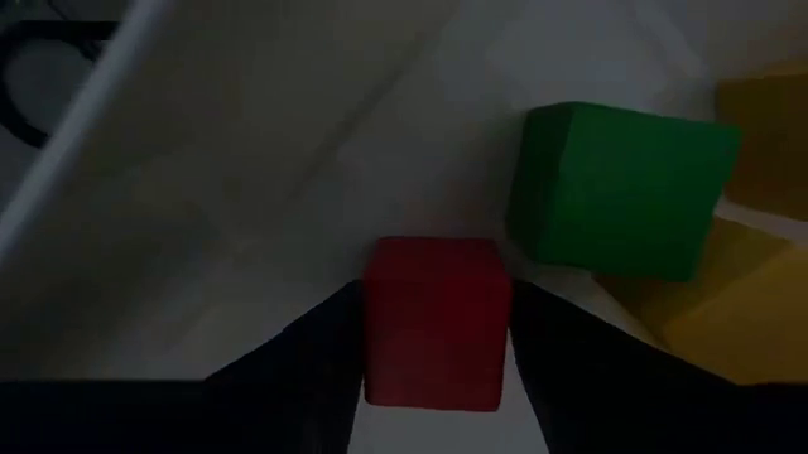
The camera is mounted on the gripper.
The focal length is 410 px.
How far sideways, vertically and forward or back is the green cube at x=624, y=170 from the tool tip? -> right 2.8 cm, up 4.1 cm, back 2.6 cm
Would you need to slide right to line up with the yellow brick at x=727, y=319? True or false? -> true
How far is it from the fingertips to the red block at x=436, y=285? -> around 3.0 cm
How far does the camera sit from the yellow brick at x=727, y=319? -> around 7.8 cm
